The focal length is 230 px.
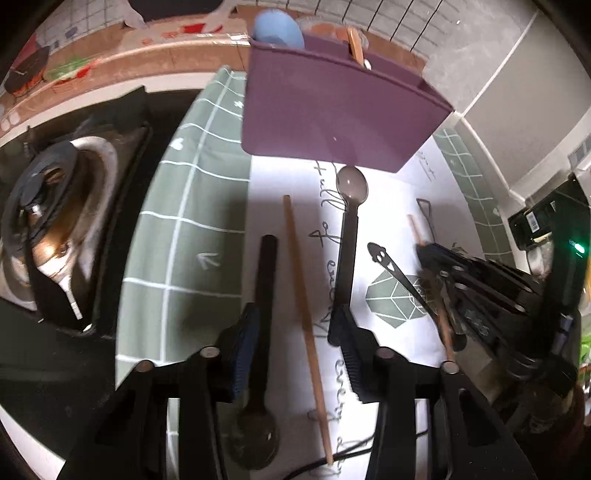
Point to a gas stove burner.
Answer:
[55, 222]

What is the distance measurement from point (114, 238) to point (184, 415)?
0.142 m

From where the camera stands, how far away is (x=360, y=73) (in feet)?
0.390

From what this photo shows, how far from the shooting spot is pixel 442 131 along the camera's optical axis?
1.097 ft

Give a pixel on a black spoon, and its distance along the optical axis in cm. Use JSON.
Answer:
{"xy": [353, 188], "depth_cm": 20.3}

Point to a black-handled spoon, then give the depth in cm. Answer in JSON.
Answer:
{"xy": [264, 288], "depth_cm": 14.9}

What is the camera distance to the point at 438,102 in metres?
0.137

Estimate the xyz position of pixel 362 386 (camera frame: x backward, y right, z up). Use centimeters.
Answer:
(-6.7, 2.3, -4.7)

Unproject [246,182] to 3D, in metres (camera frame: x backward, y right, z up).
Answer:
(-0.179, -0.041, 0.056)

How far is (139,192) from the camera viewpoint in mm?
145

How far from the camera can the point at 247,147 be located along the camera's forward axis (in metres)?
0.185

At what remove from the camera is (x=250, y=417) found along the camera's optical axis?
11.1 centimetres

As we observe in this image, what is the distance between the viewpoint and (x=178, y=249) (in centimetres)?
13.4

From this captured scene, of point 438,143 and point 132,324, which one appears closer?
point 132,324

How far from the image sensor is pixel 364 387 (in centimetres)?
6.6

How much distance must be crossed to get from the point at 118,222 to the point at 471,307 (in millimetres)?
245

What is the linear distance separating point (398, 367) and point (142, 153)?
0.236m

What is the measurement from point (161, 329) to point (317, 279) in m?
0.110

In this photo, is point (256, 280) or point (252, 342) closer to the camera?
point (252, 342)

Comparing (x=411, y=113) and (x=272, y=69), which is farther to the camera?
(x=411, y=113)
